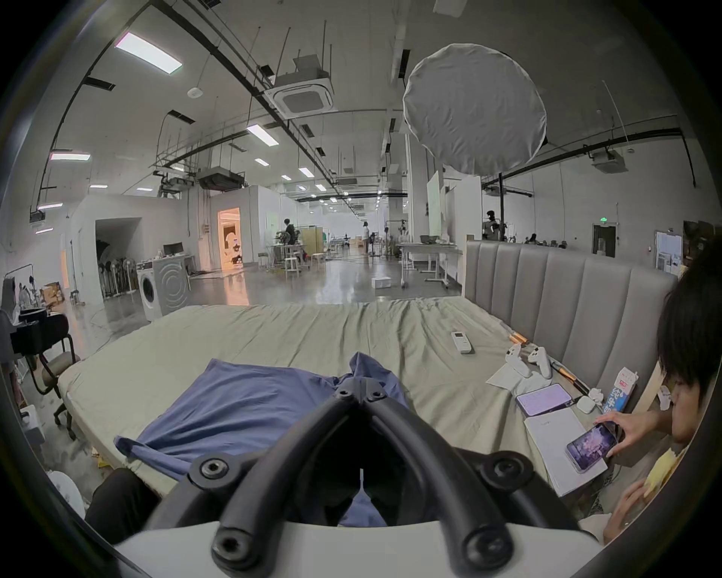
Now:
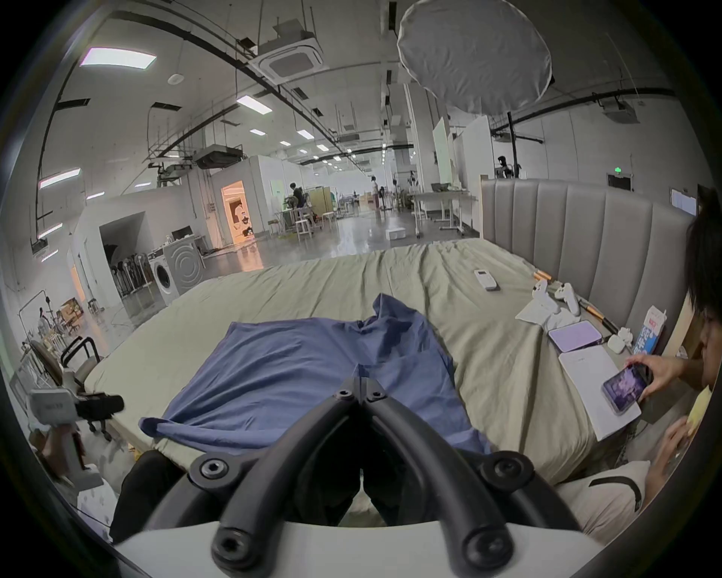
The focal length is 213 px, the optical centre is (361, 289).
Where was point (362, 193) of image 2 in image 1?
[353, 236]
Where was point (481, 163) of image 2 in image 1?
[470, 218]
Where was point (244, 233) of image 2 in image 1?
[233, 260]
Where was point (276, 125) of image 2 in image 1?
[280, 159]
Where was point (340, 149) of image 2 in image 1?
[337, 191]
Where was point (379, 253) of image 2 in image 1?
[362, 305]
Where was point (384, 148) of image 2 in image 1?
[379, 194]
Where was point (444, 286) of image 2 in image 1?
[420, 347]
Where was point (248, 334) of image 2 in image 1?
[227, 374]
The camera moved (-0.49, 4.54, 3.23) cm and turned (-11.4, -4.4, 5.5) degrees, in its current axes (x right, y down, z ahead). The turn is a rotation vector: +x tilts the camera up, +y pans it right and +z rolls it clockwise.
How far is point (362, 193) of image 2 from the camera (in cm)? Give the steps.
Same point in image 1: (353, 236)
Lens distortion: small
With the camera's turn undone = (353, 236) rotated by (11.4, 4.4, -5.5) degrees = (362, 188)
Shift in y = 188 - 193 = -5 px, too small to triangulate
Depth ~ 732.4 cm
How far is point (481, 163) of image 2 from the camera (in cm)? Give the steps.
Same point in image 1: (470, 218)
Lens distortion: too large to triangulate
Depth ~ 231.5 cm
